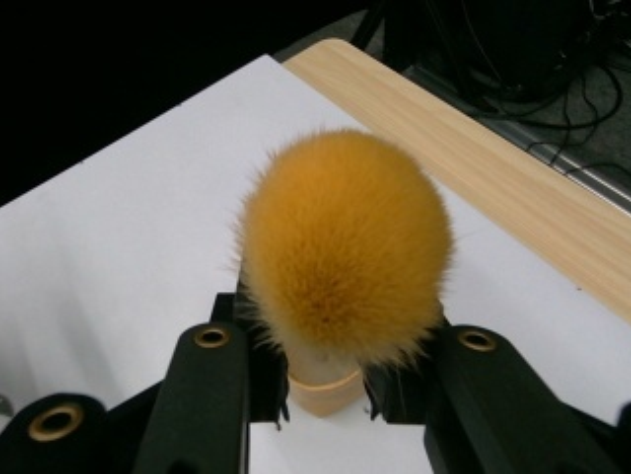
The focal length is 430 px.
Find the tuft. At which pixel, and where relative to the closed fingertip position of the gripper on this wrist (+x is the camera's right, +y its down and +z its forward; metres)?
[344,247], offset (0.006, -0.005, -0.052)

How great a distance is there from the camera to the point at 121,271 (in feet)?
1.206

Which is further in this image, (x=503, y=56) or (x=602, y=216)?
(x=503, y=56)

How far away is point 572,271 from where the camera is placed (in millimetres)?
362

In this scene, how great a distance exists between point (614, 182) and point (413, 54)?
74.1 centimetres

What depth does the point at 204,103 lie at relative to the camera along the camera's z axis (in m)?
0.479

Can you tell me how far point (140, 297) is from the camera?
0.352 meters

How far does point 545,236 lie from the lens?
1.254 ft

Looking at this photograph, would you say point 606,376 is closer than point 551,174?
Yes

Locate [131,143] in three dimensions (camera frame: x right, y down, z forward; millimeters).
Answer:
(-204, -104, 457)

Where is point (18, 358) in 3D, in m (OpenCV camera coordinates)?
(-0.246, 0.101, 0.332)

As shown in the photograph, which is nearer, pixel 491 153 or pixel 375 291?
pixel 375 291

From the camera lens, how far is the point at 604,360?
0.980 feet

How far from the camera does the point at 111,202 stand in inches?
16.24

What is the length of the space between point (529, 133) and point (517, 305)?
130.9cm

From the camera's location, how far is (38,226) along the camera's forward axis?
406 mm

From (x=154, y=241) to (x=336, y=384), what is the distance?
232mm

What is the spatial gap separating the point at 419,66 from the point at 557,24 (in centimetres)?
42.1
